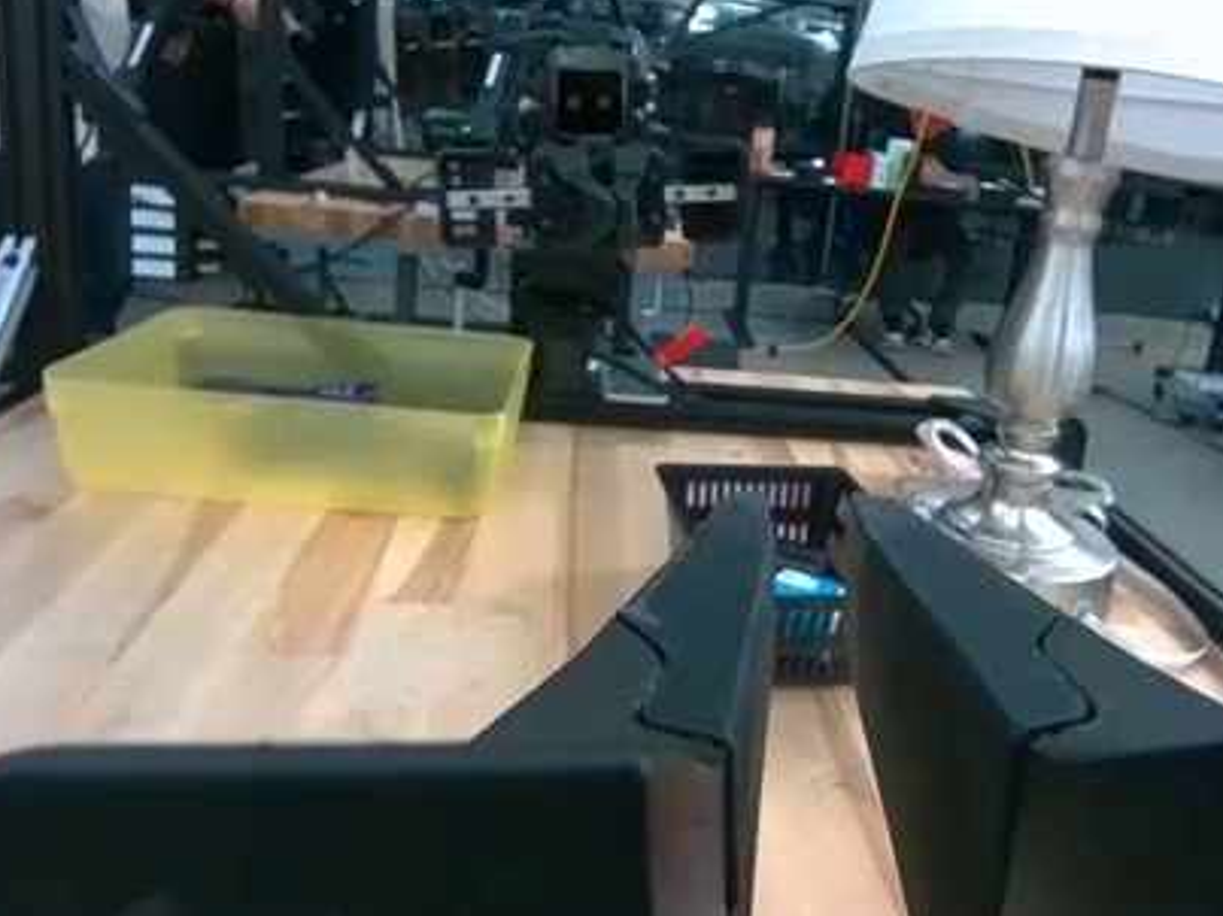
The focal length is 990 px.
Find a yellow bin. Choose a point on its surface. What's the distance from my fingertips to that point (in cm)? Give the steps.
Where the fingertips would meet: pixel (828, 544), depth ≈ 10.9 cm
Yellow bin: pixel (180, 423), depth ≈ 53.8 cm
Forward = object depth − fingertip depth = 53.8 − 10.9 = 42.9 cm
Right of the fingertips ≈ -31.3 cm
Down from the fingertips ≈ 0.8 cm
Total distance = √(forward² + right² + down²) = √(42.9² + (-31.3)² + 0.8²) = 53.1 cm
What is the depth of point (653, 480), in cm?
67.0
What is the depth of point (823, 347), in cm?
404.4
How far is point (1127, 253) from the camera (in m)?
4.45
